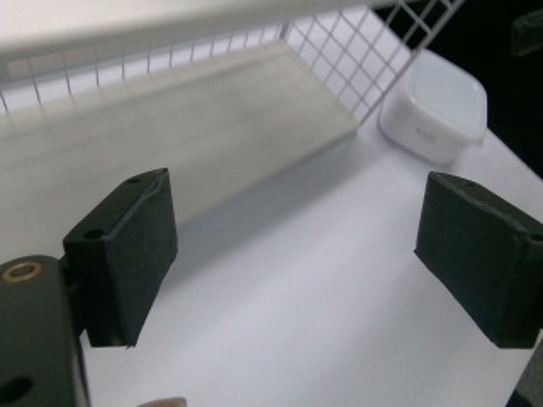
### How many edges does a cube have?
Twelve edges

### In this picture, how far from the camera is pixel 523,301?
0.075 metres.

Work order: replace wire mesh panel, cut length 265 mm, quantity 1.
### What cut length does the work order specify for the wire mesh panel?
265 mm

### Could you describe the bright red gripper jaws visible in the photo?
The gripper jaws are not bright red; they are black.

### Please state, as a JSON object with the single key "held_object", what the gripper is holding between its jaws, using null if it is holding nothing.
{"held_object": null}

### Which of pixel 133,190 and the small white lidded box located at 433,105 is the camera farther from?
The small white lidded box located at 433,105.

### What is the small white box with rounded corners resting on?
The small white box is resting on the white surface.

